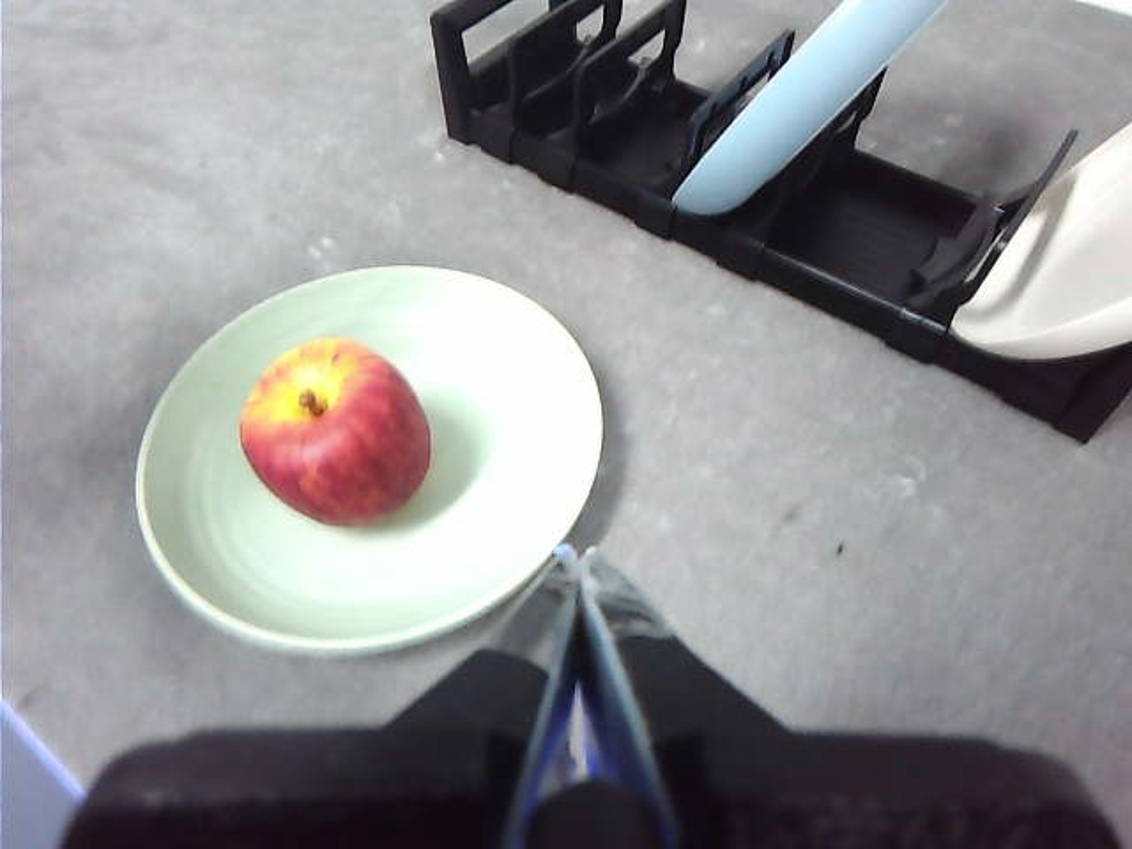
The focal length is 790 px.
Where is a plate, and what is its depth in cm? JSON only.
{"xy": [497, 407], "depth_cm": 38.9}
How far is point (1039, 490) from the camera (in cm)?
35.8
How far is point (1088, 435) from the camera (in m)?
0.370
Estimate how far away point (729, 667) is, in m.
0.314
